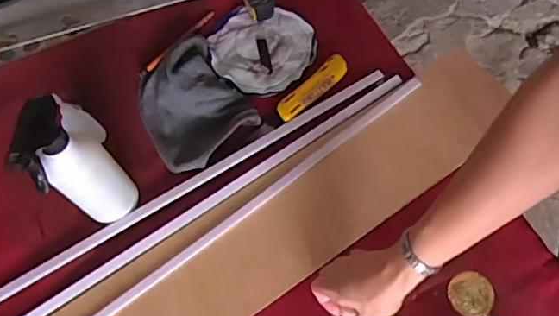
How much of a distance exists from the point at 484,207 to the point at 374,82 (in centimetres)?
34.2

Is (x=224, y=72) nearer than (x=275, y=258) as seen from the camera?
No

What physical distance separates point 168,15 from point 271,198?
372mm

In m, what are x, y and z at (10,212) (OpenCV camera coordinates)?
(-0.367, 0.075, 0.742)

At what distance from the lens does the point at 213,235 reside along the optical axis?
679 millimetres

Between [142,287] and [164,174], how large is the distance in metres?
0.156

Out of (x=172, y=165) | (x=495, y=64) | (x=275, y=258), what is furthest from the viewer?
(x=495, y=64)

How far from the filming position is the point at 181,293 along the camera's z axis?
2.152 feet

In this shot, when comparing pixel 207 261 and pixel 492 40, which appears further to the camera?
pixel 492 40

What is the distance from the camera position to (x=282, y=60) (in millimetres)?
788

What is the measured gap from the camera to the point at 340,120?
73.8 cm

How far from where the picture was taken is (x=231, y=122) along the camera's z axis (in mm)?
718

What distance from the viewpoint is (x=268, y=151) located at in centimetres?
73.2

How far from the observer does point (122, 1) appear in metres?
0.853

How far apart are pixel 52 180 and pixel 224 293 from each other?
9.37 inches

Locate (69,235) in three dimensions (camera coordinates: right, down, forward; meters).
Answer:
(-0.273, 0.100, 0.704)

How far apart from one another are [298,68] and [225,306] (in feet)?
1.158

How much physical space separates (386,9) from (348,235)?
1.250 meters

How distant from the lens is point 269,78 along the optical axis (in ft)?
2.553

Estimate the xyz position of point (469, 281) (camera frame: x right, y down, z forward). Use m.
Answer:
(0.219, 0.142, 0.599)

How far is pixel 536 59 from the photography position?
5.171 feet

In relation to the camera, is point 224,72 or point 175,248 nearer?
point 175,248

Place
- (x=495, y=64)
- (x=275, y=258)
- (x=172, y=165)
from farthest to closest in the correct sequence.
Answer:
(x=495, y=64)
(x=172, y=165)
(x=275, y=258)
